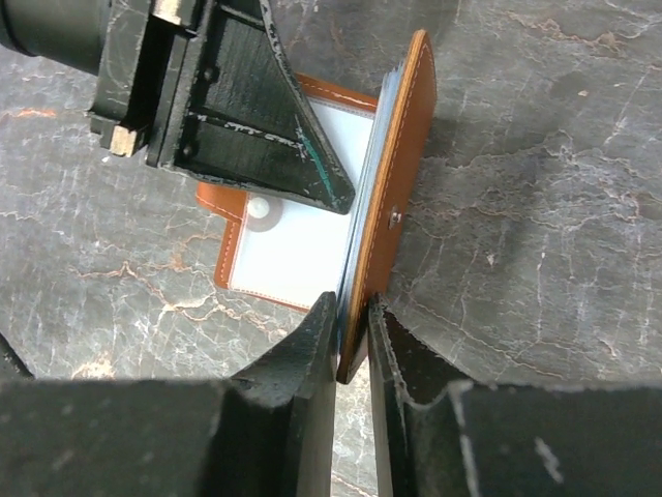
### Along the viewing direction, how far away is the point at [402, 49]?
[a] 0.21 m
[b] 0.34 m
a

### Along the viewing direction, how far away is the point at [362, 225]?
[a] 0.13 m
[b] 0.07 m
a

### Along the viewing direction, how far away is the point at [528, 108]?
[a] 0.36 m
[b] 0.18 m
b

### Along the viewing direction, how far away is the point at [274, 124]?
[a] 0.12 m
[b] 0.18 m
b

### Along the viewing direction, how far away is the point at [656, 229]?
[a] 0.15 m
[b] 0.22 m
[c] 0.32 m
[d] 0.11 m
a

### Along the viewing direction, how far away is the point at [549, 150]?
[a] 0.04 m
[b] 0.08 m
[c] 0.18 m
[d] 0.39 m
c

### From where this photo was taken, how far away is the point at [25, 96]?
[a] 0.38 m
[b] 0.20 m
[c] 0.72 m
a

